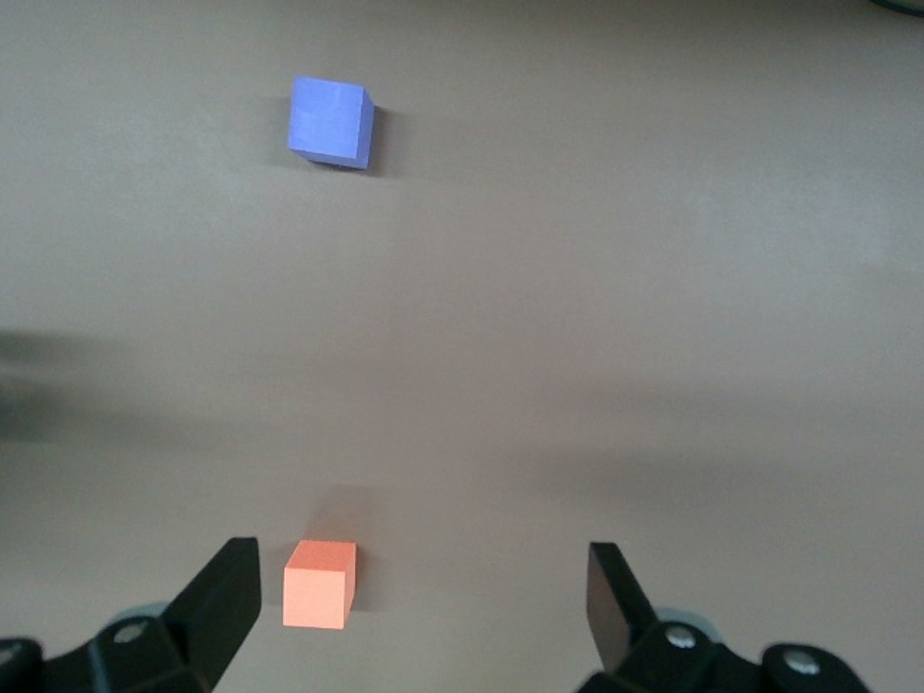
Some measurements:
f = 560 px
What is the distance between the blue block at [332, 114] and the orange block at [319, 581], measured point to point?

~43.4 centimetres

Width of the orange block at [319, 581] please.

~6.8 centimetres

